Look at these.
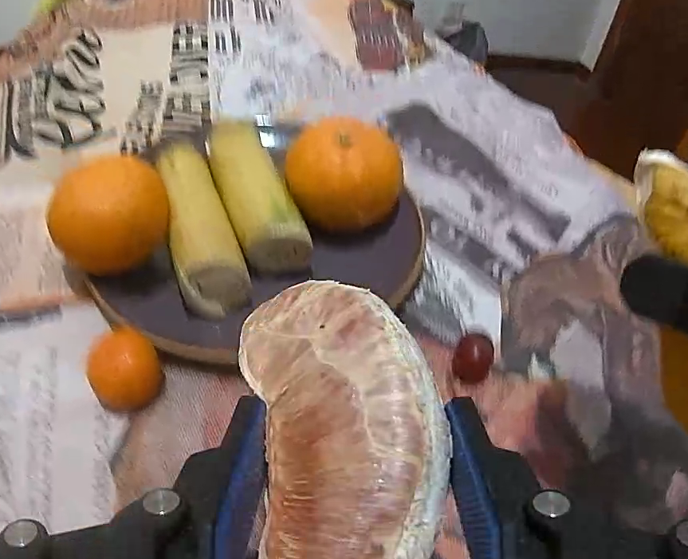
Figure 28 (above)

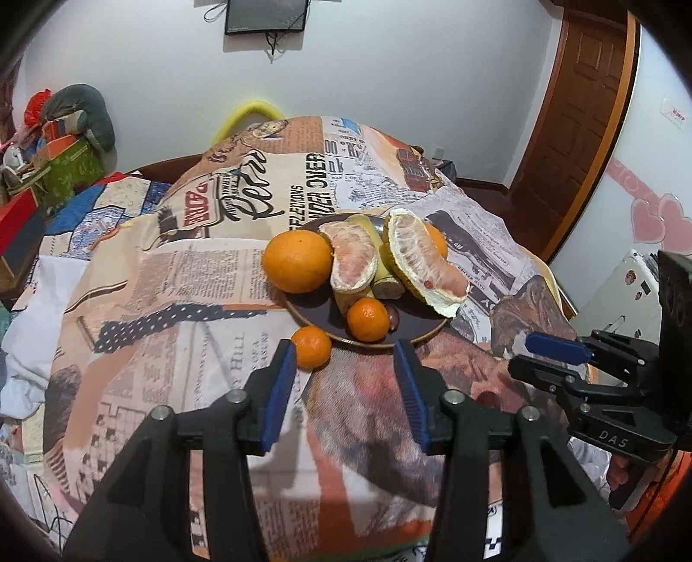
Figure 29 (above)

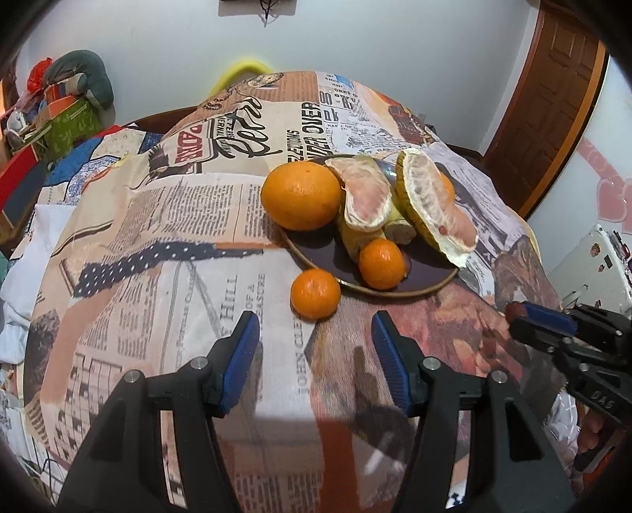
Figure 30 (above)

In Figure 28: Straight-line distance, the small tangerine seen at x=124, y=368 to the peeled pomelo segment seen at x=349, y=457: thirteen centimetres.
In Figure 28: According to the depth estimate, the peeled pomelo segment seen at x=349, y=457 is ten centimetres from the camera.
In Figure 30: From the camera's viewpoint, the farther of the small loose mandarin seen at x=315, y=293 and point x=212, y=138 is point x=212, y=138.
